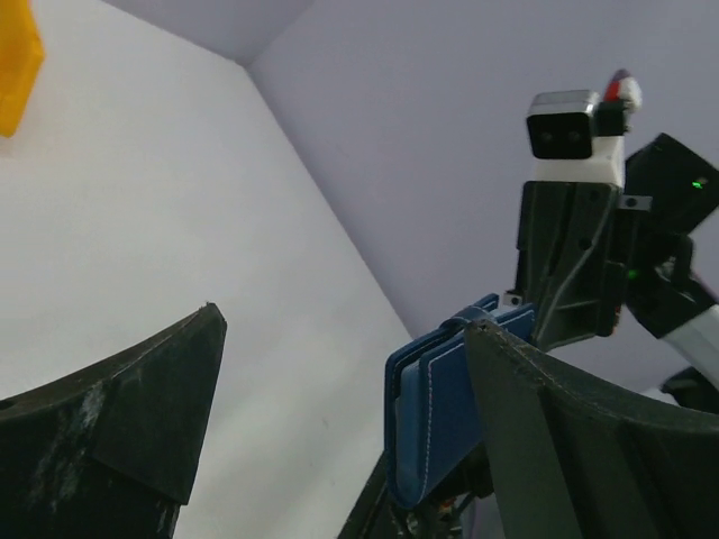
nearer the camera, the spot at pixel (546, 238) or the spot at pixel (360, 381)	spot at pixel (546, 238)
distance between the spot at pixel (292, 144) and the spot at pixel (526, 38) (mm)	468
Euclidean distance the spot at pixel (546, 238) to the spot at pixel (111, 456) (mm)	277
less depth (the spot at pixel (526, 38) vs the spot at pixel (280, 302))	spot at pixel (280, 302)
measured distance the spot at pixel (360, 381) to the spot at pixel (280, 302) (mm)	161
